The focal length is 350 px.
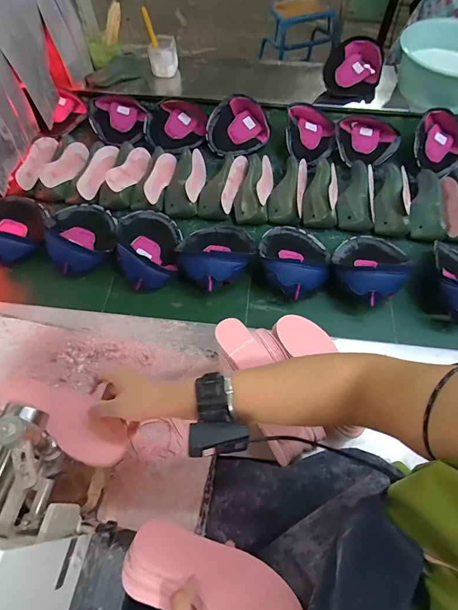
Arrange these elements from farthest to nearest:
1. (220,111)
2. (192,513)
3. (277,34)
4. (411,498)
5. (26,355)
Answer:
(277,34) > (220,111) > (26,355) > (192,513) > (411,498)

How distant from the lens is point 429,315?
74.2 cm

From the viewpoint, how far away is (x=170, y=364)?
0.659 meters

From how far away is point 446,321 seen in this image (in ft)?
2.392

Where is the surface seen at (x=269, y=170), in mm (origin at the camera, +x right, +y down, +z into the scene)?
(113, -371, 975)

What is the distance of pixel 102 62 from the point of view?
3.870 feet

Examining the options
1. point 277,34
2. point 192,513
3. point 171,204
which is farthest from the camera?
point 277,34

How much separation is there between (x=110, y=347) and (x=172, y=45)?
1.025 meters

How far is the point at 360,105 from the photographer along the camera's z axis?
117.2cm

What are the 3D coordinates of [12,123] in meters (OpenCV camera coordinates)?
(-0.511, -0.429, 0.842)

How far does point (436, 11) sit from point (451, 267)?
1014mm

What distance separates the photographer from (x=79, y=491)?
0.545 metres

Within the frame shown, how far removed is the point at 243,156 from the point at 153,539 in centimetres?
88.7

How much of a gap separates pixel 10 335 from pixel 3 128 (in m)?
0.477

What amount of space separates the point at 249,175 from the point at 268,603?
2.844 ft

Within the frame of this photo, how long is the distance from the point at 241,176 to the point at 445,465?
848 mm

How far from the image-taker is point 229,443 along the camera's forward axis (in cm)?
39.4

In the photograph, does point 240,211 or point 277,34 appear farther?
point 277,34

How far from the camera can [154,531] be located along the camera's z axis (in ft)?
1.384

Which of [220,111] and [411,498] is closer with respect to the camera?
[411,498]

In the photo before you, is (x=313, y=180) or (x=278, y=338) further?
(x=313, y=180)

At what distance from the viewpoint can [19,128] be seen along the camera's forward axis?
874mm

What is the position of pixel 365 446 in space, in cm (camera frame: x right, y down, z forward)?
(22.3, 23.1, 57.2)
